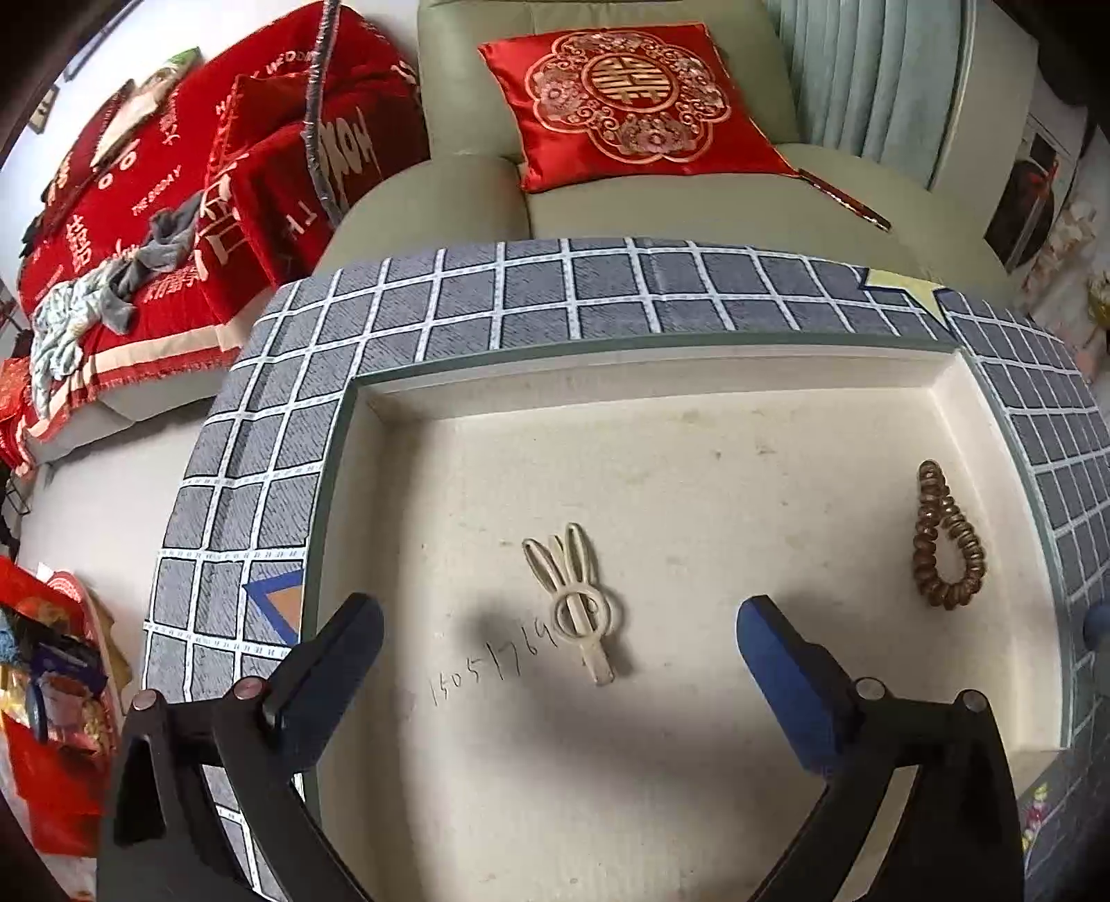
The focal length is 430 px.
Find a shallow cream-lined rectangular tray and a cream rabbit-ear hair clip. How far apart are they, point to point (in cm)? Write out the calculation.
Shallow cream-lined rectangular tray: pixel (719, 477), depth ≈ 15.4 cm
Cream rabbit-ear hair clip: pixel (564, 568), depth ≈ 14.1 cm
Difference in the image plane ≈ 6.6 cm
Depth difference = 15.4 - 14.1 = 1.3 cm
Straight-line distance = √(difference in the image plane² + depth difference²) = √(6.6² + 1.3²) = 6.7 cm
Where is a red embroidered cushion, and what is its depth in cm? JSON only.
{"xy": [610, 130], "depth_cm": 45.1}
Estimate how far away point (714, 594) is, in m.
0.133
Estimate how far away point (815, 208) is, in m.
0.407
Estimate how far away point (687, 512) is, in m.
0.148
